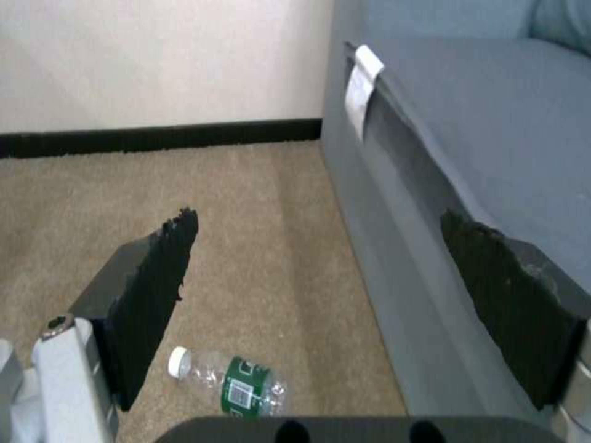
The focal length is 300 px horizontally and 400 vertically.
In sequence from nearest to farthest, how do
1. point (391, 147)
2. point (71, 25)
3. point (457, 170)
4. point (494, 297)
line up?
1. point (494, 297)
2. point (457, 170)
3. point (391, 147)
4. point (71, 25)

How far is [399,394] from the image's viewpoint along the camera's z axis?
0.474 metres

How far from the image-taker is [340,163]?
0.675 meters

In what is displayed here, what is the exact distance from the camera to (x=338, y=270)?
60.2 cm

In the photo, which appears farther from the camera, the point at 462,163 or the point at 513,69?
the point at 513,69

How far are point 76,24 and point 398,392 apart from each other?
81.0 centimetres

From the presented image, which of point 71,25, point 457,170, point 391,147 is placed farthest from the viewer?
point 71,25

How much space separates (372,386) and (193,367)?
0.275 m

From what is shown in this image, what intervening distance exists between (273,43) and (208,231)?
0.363 m

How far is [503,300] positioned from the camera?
0.091 meters

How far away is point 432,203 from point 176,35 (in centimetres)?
60.3

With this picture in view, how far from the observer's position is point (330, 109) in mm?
731

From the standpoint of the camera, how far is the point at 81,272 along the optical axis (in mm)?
556

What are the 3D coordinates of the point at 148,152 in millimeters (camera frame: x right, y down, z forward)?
(-374, -132, 758)

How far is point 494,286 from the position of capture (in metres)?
0.095

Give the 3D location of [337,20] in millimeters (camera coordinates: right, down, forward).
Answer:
(91, -334, 662)

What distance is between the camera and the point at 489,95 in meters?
0.416

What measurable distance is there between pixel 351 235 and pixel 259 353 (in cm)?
26.7

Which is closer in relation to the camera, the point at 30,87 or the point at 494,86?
the point at 494,86

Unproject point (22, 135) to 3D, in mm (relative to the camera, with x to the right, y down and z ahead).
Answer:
(-643, -152, 702)

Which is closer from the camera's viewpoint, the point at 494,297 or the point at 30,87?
the point at 494,297

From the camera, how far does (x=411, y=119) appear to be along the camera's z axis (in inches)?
14.50

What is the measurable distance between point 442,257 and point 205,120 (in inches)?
24.95
